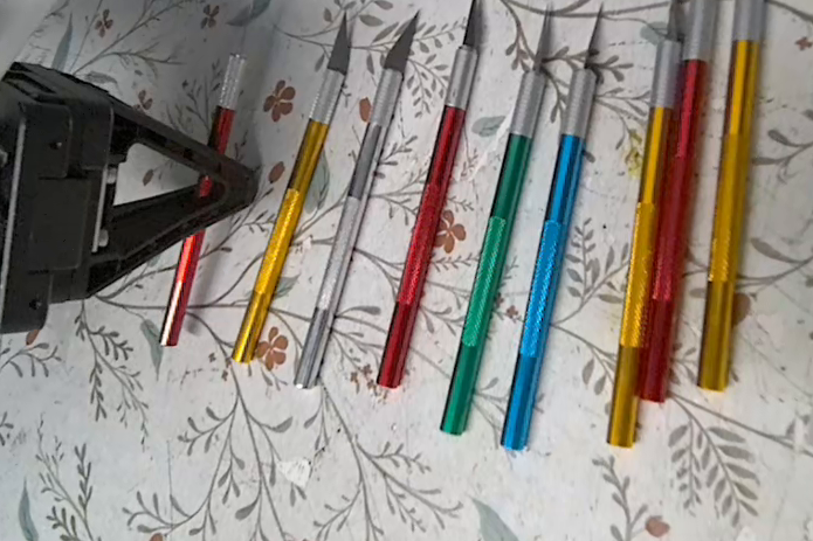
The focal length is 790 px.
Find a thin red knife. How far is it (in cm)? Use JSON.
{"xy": [474, 26], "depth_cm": 28.6}
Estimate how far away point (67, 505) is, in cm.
34.5
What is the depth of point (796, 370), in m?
0.210
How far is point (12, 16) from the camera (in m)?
0.239
